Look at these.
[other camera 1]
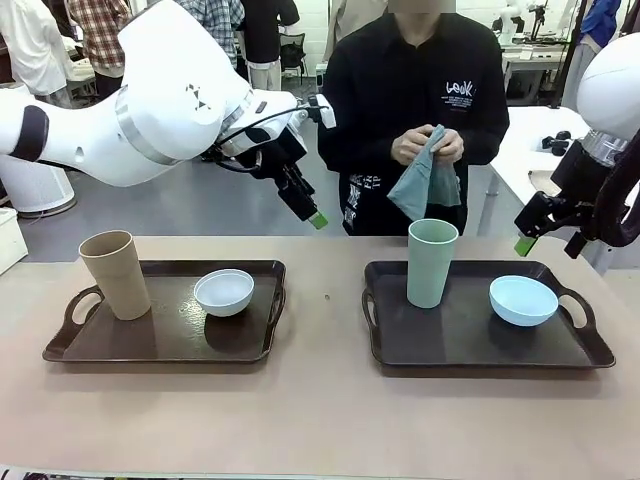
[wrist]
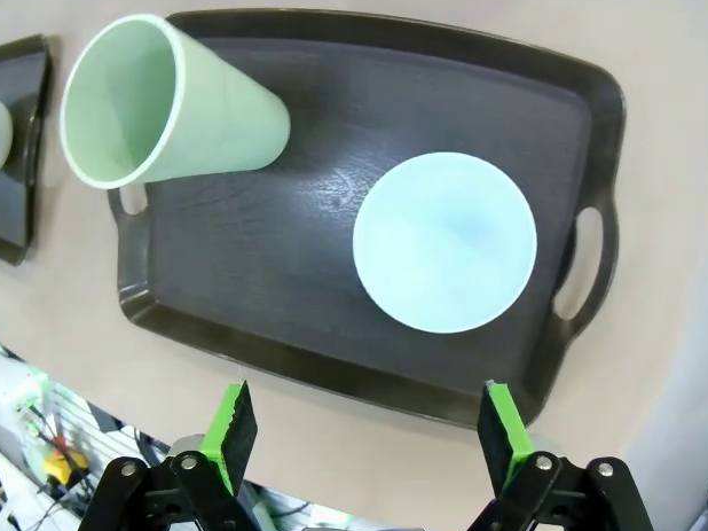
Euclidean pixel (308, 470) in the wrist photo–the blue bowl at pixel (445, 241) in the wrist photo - 27.2 cm.
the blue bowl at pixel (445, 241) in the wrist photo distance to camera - 25.2 cm.
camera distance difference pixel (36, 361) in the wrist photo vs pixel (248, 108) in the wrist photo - 23.0 cm.
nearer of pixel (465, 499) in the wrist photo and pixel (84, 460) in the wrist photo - Pixel (465, 499) in the wrist photo.
